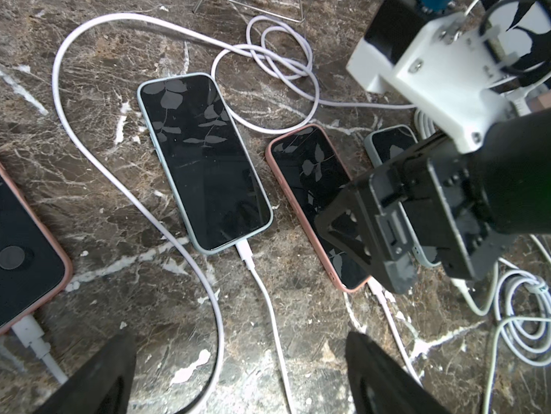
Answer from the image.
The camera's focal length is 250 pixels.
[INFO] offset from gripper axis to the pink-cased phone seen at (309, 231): right: 6.4 cm, down: 3.9 cm
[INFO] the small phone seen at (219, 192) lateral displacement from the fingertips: left: 1.7 cm
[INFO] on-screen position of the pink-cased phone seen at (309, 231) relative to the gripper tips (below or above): above
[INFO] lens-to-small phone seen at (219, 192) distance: 21.4 cm
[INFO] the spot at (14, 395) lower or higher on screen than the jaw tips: lower
